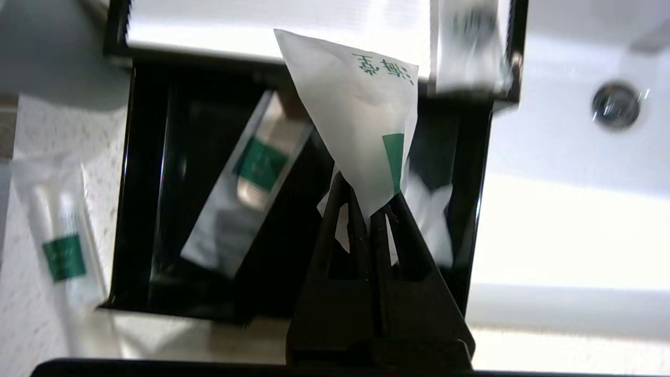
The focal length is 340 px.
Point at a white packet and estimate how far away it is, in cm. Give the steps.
Position in the image: (47, 178)
Edge pixels: (39, 264), (96, 252)
Apparent span = sqrt((96 - 39)**2 + (264 - 252)**2) = 58 px
Physical span ~ 3.9 cm
Distance from the camera = focal length * physical span / apparent span = 340 * 3.9 / 58 = 22.9 cm
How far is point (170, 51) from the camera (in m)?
0.174
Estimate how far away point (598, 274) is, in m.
0.393
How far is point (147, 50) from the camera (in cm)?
17.3
